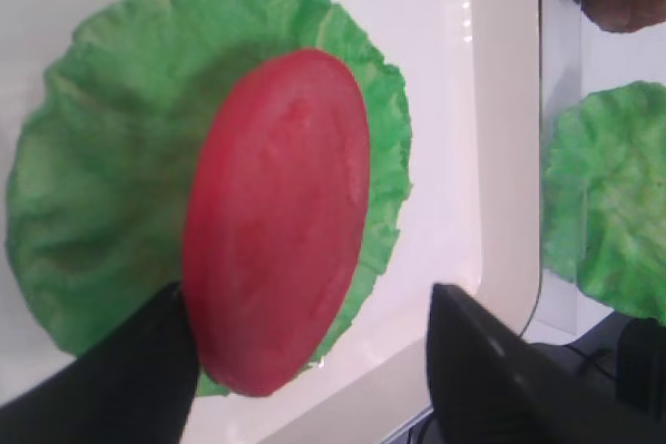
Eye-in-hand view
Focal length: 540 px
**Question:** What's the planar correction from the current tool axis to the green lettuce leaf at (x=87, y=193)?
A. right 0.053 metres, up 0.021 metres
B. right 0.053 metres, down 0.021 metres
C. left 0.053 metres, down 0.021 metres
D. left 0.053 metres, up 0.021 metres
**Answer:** D

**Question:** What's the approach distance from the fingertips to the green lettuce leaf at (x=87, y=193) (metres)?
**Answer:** 0.015 metres

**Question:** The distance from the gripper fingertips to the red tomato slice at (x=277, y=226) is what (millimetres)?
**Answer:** 20 millimetres

